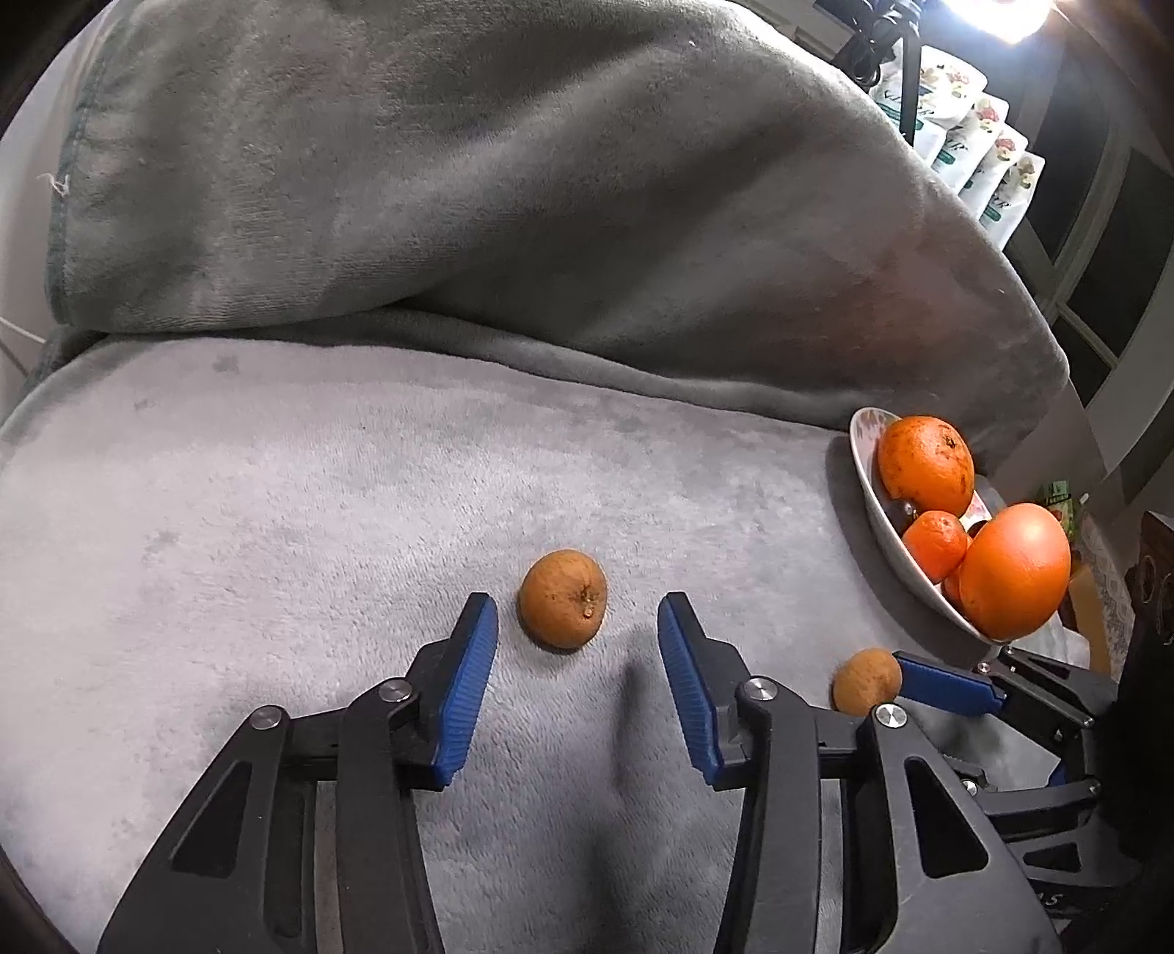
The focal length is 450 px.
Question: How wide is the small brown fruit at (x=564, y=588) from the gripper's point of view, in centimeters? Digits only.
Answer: 2.4

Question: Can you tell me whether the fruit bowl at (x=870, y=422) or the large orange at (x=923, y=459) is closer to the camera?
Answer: large orange

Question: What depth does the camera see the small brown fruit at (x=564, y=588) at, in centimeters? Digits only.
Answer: 11.8

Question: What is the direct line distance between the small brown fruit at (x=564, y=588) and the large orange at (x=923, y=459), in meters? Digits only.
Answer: 0.221

